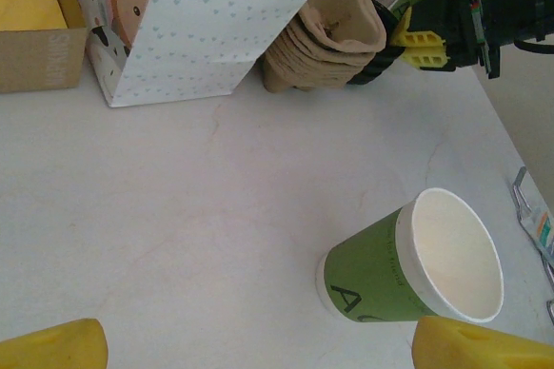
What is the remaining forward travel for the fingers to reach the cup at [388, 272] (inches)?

4.8 inches.

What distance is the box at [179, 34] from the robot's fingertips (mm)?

198 millimetres.

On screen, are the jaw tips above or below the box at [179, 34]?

Below.

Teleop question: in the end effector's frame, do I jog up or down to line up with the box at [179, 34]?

Up.

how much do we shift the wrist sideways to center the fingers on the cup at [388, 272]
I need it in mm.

Right by 83 millimetres.

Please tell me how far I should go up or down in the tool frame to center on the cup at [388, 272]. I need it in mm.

Down by 71 millimetres.

